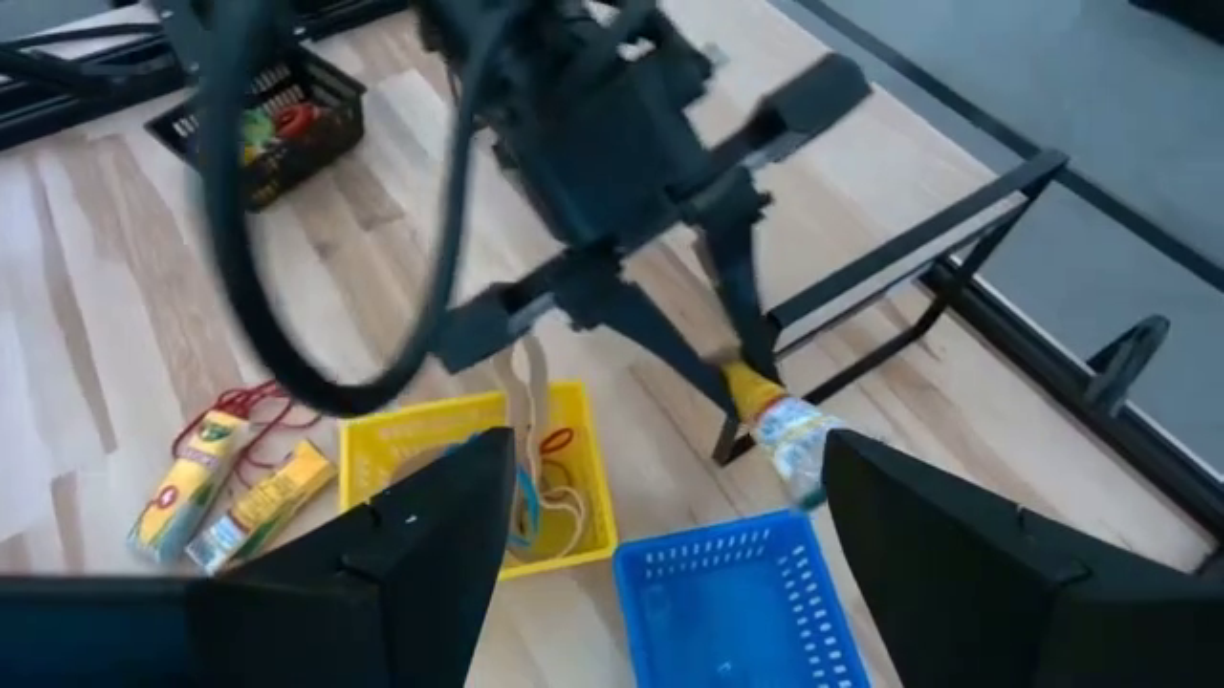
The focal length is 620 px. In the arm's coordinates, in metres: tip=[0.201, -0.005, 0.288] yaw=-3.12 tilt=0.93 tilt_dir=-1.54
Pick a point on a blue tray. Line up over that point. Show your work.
Blue tray: pixel (729, 595)
Going straight down, the gripper lands at: (642, 640)
Error right in the picture ≈ 0.056 m
Error up in the picture ≈ 0.032 m
Picture right, in the arm's axes = (cos(yaw), sin(yaw)) = (cos(-3.12), sin(-3.12)) = (-1.000, -0.022)
Picture up, in the arm's axes = (-sin(yaw), cos(yaw)) = (0.022, -1.000)
Move = error right · picture right + error up · picture up = 0.056 · (-1.000, -0.022) + 0.032 · (0.022, -1.000) = (-0.055, -0.033) m
New position = tip + move = (0.201, -0.005) + (-0.055, -0.033) = (0.146, -0.038) m
Length of the move = √((-0.055)² + (-0.033)²) = 0.064 m
Lined up to begin with (within 0.02 m)? 0.064 ≥ 0.02, so no
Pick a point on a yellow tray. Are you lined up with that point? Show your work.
Yellow tray: pixel (385, 436)
Going straight down, the gripper lands at: (642, 640)
Error right in the picture ≈ -0.160 m
Error up in the picture ≈ 0.121 m
Picture right, in the arm's axes = (cos(yaw), sin(yaw)) = (cos(-3.12), sin(-3.12)) = (-1.000, -0.022)
Picture up, in the arm's axes = (-sin(yaw), cos(yaw)) = (0.022, -1.000)
Move = error right · picture right + error up · picture up = -0.160 · (-1.000, -0.022) + 0.121 · (0.022, -1.000) = (0.163, -0.117) m
New position = tip + move = (0.201, -0.005) + (0.163, -0.117) = (0.364, -0.122) m
Length of the move = √(0.163² + (-0.117)²) = 0.201 m
Lined up (within 0.02 m)? 0.201 ≥ 0.02, so no
